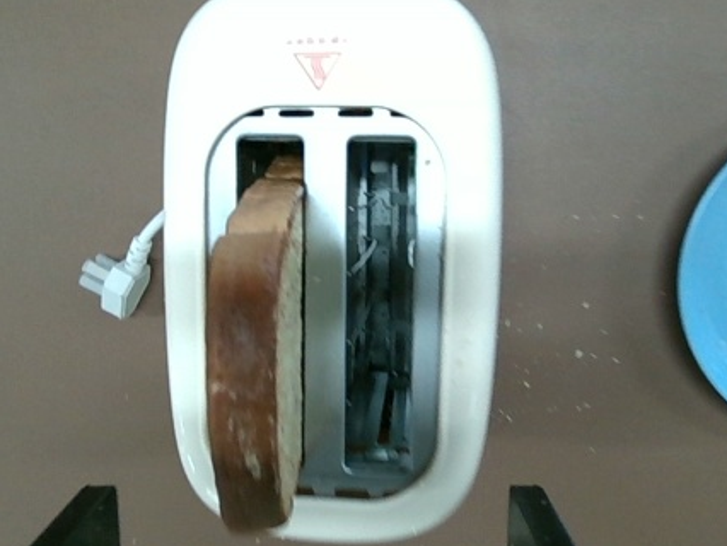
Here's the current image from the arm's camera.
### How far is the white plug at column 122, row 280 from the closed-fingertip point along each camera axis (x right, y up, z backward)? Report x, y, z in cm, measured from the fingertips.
(-13.1, 4.4, -23.2)

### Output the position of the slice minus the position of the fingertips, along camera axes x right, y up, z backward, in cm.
(-1.8, 5.7, -2.0)

